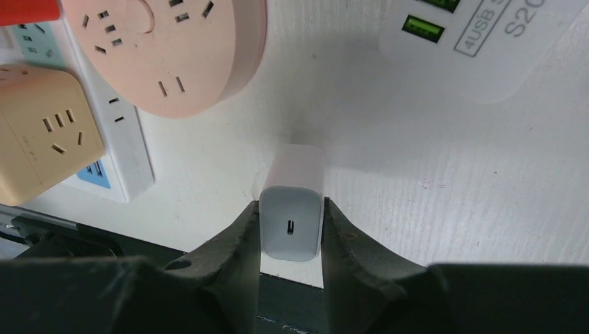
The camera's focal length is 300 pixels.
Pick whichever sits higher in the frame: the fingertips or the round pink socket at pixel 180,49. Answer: The round pink socket at pixel 180,49.
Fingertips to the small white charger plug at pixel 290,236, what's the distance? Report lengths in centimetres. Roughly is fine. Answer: About 2 centimetres.
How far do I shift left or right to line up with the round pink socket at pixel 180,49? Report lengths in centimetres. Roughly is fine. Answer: Left 5 centimetres.
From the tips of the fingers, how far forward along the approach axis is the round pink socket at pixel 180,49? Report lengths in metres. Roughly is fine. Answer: About 0.05 metres.
